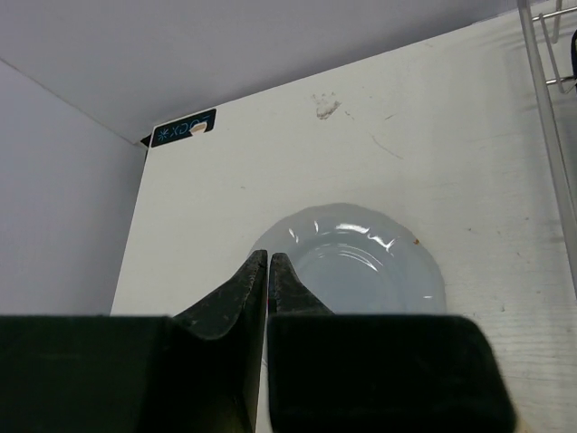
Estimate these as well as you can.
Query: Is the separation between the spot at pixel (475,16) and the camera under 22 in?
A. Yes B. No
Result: A. Yes
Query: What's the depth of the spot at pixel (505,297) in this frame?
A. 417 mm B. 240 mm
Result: B. 240 mm
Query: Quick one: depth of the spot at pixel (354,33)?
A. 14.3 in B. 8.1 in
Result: A. 14.3 in
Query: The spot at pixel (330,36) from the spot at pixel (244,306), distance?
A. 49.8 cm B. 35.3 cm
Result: B. 35.3 cm
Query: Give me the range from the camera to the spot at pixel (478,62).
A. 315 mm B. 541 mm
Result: A. 315 mm
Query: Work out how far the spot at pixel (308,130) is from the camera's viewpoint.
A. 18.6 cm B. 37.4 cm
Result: B. 37.4 cm
